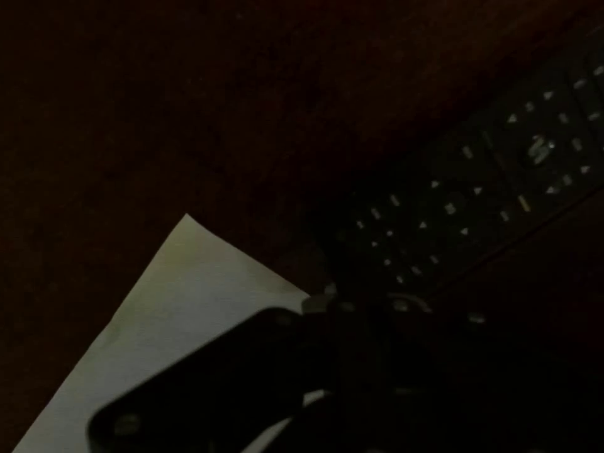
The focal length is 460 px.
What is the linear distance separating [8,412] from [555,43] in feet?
1.028

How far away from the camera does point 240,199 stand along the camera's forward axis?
0.203 meters

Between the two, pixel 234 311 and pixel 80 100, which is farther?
pixel 234 311

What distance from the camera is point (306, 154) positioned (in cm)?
19.9

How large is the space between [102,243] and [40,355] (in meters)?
0.073

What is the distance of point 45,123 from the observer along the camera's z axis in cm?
18.4

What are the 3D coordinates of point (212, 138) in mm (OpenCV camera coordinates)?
(-38, -37, 193)

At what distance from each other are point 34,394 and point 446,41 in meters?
0.260

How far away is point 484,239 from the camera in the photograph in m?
0.192

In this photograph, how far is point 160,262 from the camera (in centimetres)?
21.0

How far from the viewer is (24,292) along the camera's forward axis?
211 millimetres

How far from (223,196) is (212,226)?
0.049 feet

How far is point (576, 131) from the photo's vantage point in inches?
7.00

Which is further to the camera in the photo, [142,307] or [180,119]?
[142,307]

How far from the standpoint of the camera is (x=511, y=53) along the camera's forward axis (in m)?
0.192

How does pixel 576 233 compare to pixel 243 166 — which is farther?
pixel 576 233

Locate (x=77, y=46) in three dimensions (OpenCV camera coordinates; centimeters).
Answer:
(-8.8, -7.1, 17.5)

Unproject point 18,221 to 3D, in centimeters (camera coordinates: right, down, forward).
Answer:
(-12.7, -0.2, 19.8)

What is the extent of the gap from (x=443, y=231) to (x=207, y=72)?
11.4 centimetres

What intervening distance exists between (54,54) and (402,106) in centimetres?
14.1

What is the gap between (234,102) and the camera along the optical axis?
18.8 cm
